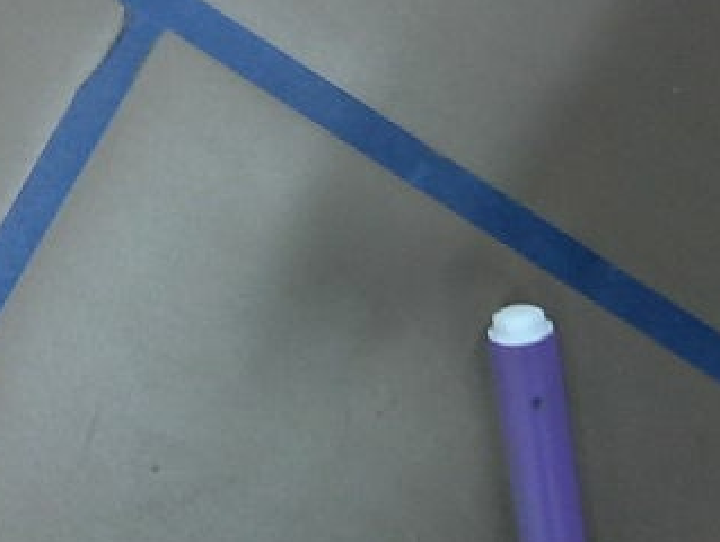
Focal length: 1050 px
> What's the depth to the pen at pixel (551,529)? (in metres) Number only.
0.247
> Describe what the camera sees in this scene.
A plain grey-brown surface is marked with strips of blue tape that meet near the top left. A purple cylindrical object with a white end, which looks like a marker, extends in from the bottom edge on the right. Soft shadows fall across the surface.
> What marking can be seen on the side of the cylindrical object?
It has a small dark spot on its side.
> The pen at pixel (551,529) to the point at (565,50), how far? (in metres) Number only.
0.111
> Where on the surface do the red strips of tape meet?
The tape is blue; it meets near the top left.
